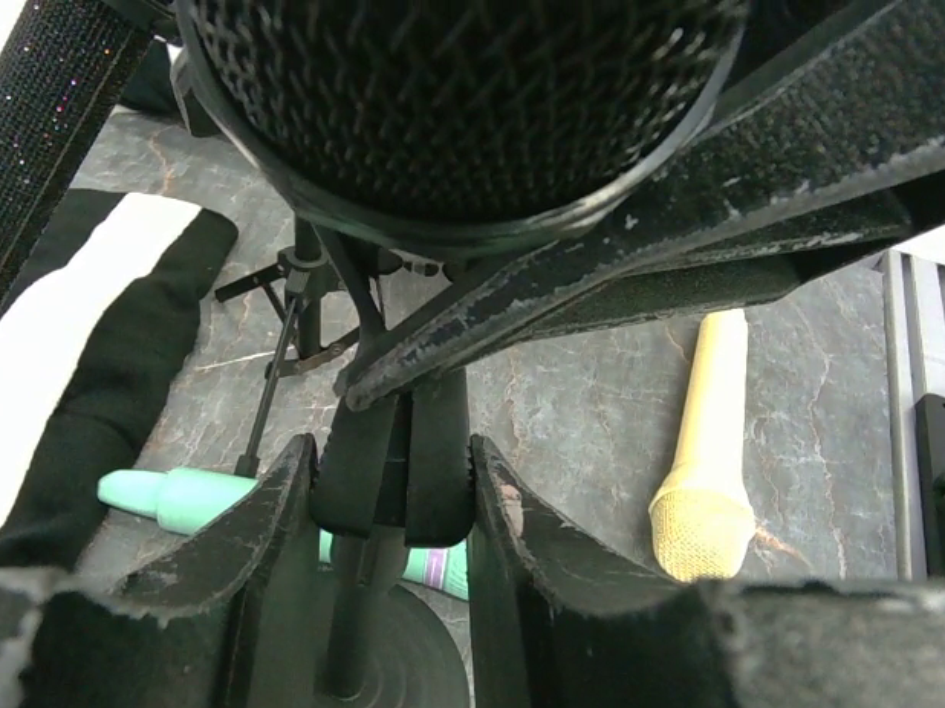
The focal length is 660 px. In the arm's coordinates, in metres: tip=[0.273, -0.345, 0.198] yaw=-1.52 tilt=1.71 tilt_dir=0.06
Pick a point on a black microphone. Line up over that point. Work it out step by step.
Black microphone: pixel (72, 52)
Going straight down, the gripper lands at: (396, 451)
Gap right in the picture: about -0.114 m
Gap up in the picture: about 0.145 m
Picture right, in the arm's axes = (cos(yaw), sin(yaw)) = (cos(-1.52), sin(-1.52)) = (0.051, -0.999)
Picture up, in the arm's axes = (-sin(yaw), cos(yaw)) = (0.999, 0.051)
Move = gap right * picture right + gap up * picture up = -0.114 * (0.051, -0.999) + 0.145 * (0.999, 0.051) = (0.139, 0.121) m
Goal = tip + move = (0.273, -0.345) + (0.139, 0.121) = (0.412, -0.224) m
Length of the move = sqrt(0.139^2 + 0.121^2) = 0.184 m
Lined up before the move (within 0.02 m)? 0.184 >= 0.02, so no
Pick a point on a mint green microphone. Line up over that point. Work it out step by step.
Mint green microphone: pixel (181, 497)
Going straight down, the gripper lands at: (396, 451)
Gap right in the picture: about -0.094 m
Gap up in the picture: about 0.093 m (measured in the arm's xy plane; from this camera angle, the point appears below the landing spot)
Picture right, in the arm's axes = (cos(yaw), sin(yaw)) = (cos(-1.52), sin(-1.52)) = (0.051, -0.999)
Picture up, in the arm's axes = (-sin(yaw), cos(yaw)) = (0.999, 0.051)
Move = gap right * picture right + gap up * picture up = -0.094 * (0.051, -0.999) + 0.093 * (0.999, 0.051) = (0.088, 0.099) m
Goal = tip + move = (0.273, -0.345) + (0.088, 0.099) = (0.361, -0.246) m
Length of the move = sqrt(0.088^2 + 0.099^2) = 0.132 m
Lined up before the move (within 0.02 m)? 0.132 >= 0.02, so no
